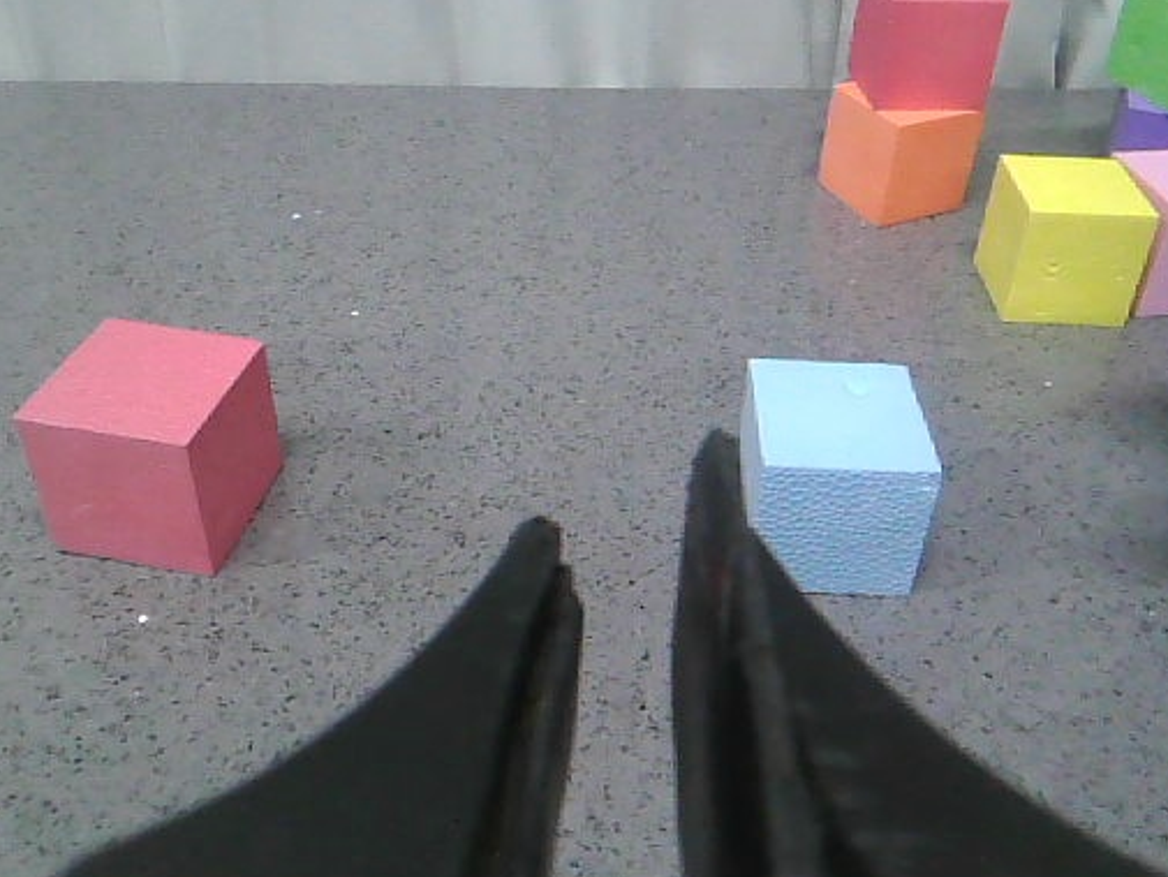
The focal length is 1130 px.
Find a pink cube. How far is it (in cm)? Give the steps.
Position in the image: (151, 429)
Opposite edges: (14, 421), (279, 465)
Span in the image = √((279 − 14)² + (465 − 421)²) = 269 px
Actual span ≈ 9.2 cm
Depth = focal length × actual span ÷ span in the image = 1130 × 9.2 ÷ 269 = 38.6 cm
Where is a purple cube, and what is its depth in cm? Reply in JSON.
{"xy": [1143, 126], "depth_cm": 63.4}
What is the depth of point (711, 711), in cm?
10.1
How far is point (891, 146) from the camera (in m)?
0.604
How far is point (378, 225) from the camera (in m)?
0.607
